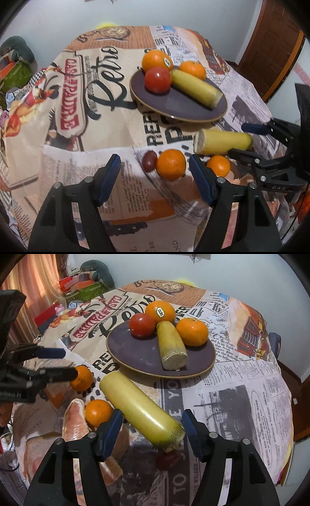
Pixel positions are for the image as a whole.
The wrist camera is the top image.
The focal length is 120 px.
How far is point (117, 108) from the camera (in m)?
0.19
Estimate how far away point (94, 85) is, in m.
0.21
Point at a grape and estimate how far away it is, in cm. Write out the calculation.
Pixel: (149, 161)
Edge pixels: (147, 172), (151, 149)
Apparent size = √((151 - 147)² + (172 - 149)²) = 23 px
Actual size ≈ 2.9 cm
Depth = focal length × actual size / apparent size = 120 × 2.9 / 23 = 15.1 cm
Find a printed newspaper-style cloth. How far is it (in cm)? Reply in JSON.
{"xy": [77, 116], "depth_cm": 17.6}
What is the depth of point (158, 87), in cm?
19.4
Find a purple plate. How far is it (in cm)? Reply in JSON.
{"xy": [174, 104], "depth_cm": 20.0}
